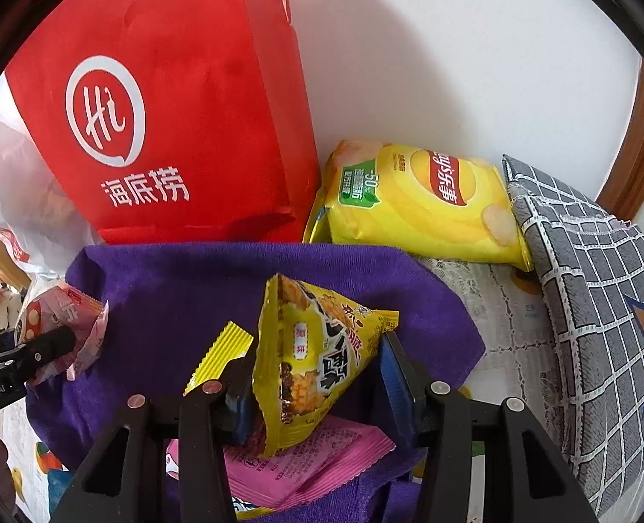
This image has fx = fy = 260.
Of the surface at 181,200 and the pink snack sachet located at 304,467, the camera is closer to the pink snack sachet located at 304,467.
Of the yellow triangular snack pouch located at 316,360 and the surface at 374,420, the camera is closer to the yellow triangular snack pouch located at 316,360.
Of the purple towel located at 184,287 and the surface at 222,200, the camera is closer to the surface at 222,200.
Of the surface at 369,323 and the surface at 292,206, the camera is closer to the surface at 369,323.
From the lens, the surface at 295,425 is about 3.0 inches away.
The vector from the surface at 374,420 to the purple towel located at 184,287 has a length of 6.8 inches.
The distance from the camera to the surface at 349,457 is 3.7 inches.
